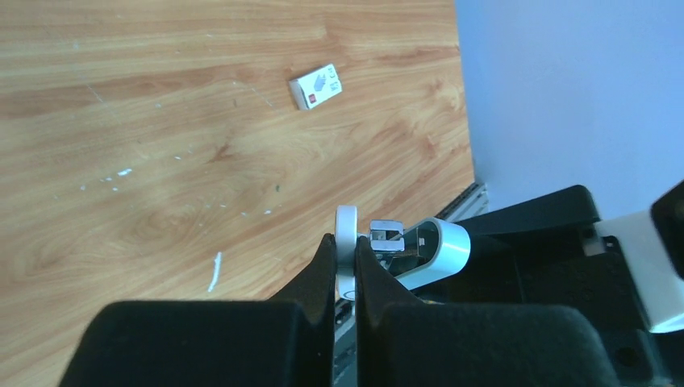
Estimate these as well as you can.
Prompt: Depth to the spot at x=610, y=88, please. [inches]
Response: 21.5

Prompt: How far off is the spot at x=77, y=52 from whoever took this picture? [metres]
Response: 0.218

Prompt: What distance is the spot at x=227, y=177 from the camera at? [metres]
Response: 0.301

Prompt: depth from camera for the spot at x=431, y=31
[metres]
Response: 0.551

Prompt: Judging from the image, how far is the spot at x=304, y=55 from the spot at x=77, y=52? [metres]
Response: 0.196

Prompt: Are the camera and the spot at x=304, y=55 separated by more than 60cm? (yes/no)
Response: No.

